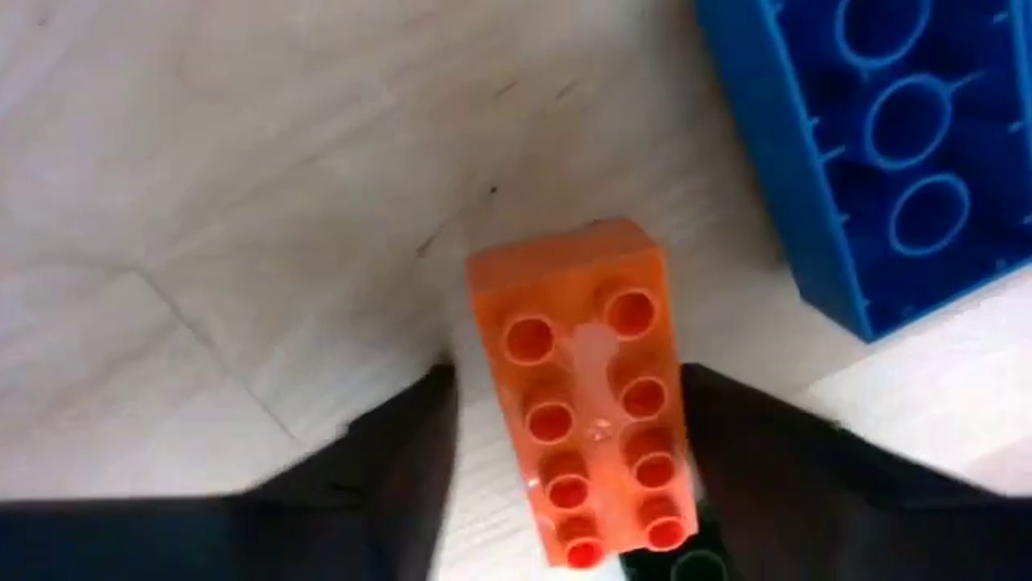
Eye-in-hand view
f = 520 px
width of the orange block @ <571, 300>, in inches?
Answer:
Approx. 1.1 inches.
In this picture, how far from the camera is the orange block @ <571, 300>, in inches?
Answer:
Approx. 3.1 inches.
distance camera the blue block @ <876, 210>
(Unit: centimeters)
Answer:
Approx. 7.5 centimeters.
